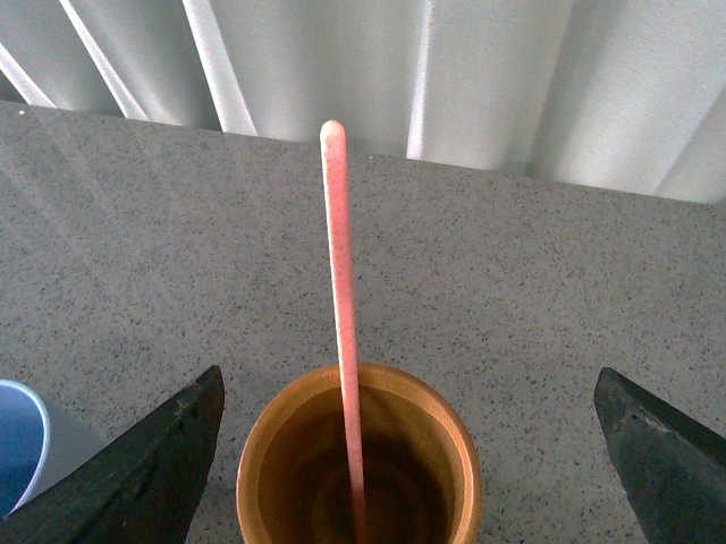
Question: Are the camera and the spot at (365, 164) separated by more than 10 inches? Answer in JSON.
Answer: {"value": true}

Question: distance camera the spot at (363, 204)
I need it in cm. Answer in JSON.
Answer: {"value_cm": 40}

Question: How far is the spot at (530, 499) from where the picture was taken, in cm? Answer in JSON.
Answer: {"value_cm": 26}

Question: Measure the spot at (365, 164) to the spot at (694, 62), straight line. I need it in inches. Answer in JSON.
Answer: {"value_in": 10}

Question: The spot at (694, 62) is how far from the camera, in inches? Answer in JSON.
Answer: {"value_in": 12}

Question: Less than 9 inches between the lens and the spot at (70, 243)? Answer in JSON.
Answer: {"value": false}

